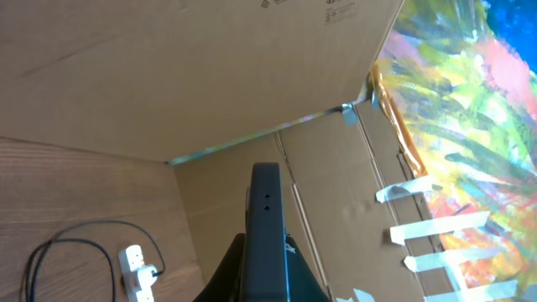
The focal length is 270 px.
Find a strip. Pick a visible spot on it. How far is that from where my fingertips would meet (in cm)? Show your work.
Where the fingertips would meet: pixel (266, 247), depth ≈ 9.5 cm
Strip: pixel (445, 225), depth ≈ 94.0 cm
Forward = object depth - fingertip depth = 94.0 - 9.5 = 84.5 cm
Right of the fingertips ≈ 61.2 cm
Down from the fingertips ≈ 22.3 cm
Distance = sqrt(forward^2 + right^2 + down^2) = sqrt(84.5^2 + 61.2^2 + 22.3^2) = 106.7 cm
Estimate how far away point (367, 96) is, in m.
1.038
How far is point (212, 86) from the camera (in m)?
0.560
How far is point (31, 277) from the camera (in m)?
0.457
